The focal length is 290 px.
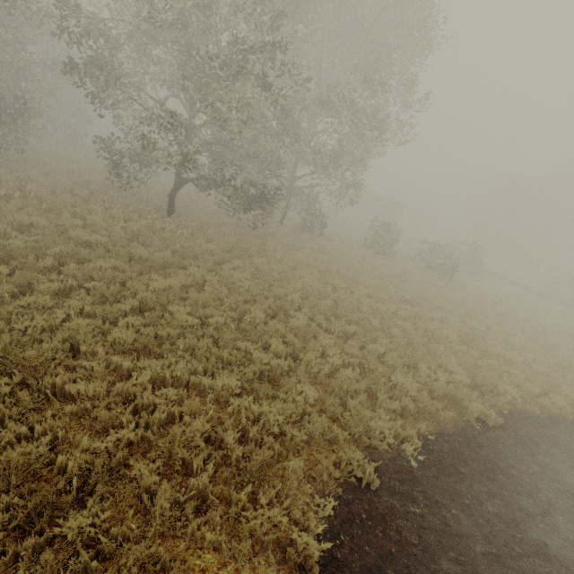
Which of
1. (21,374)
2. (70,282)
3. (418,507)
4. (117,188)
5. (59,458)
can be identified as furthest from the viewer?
(117,188)

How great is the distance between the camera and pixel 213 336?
7.75m

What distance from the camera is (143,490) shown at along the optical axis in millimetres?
3951

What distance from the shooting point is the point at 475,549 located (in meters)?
4.71

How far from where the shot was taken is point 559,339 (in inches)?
642

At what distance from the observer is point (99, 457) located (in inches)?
158

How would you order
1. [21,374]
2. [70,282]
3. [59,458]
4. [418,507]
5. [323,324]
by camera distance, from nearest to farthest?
1. [59,458]
2. [21,374]
3. [418,507]
4. [70,282]
5. [323,324]

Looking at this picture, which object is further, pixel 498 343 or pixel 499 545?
pixel 498 343

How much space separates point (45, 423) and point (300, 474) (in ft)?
13.0

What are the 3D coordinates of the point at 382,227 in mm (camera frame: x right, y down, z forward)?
(8367, -5225, 25141)

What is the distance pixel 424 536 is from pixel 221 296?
755 cm

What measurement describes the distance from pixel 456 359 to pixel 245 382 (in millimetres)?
8736

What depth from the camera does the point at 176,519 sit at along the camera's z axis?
3.62 m

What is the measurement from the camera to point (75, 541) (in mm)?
3293

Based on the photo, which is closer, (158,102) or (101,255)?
(101,255)

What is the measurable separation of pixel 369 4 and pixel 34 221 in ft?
61.8

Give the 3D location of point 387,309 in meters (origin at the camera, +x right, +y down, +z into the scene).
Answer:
(4.53, 1.03, 12.89)

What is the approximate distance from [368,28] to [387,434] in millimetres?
20599

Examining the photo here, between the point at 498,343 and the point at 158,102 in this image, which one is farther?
the point at 158,102

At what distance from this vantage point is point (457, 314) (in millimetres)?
15234

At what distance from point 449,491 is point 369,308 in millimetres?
7374

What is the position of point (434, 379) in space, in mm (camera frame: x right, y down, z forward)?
(4602, 2896, 8953)

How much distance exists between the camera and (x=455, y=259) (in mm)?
22891
